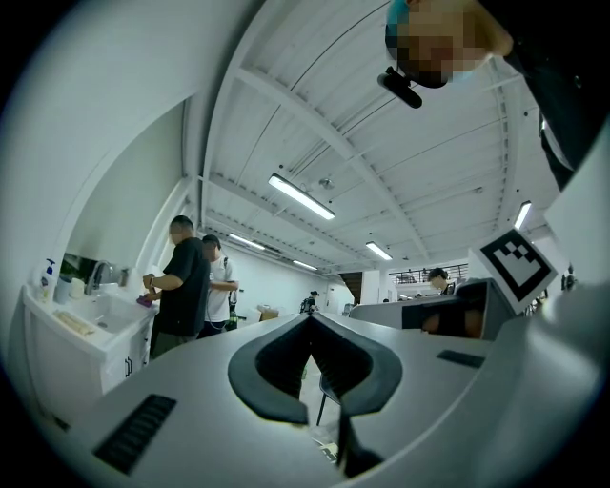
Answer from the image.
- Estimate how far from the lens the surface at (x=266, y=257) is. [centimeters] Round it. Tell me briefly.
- The surface at (x=266, y=257) lies at roughly 503 centimeters from the camera.
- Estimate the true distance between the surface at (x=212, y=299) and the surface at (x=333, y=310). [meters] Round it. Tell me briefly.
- The distance of the surface at (x=212, y=299) from the surface at (x=333, y=310) is about 4.63 meters.
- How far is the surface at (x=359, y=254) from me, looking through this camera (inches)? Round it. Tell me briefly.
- The surface at (x=359, y=254) is at a depth of 175 inches.
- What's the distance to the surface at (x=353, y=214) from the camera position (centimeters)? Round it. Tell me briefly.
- In camera coordinates, the surface at (x=353, y=214) has a depth of 278 centimeters.
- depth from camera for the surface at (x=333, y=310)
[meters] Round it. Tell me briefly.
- From where the picture was taken, the surface at (x=333, y=310) is about 4.98 meters away.
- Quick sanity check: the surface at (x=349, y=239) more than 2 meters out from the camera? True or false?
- true
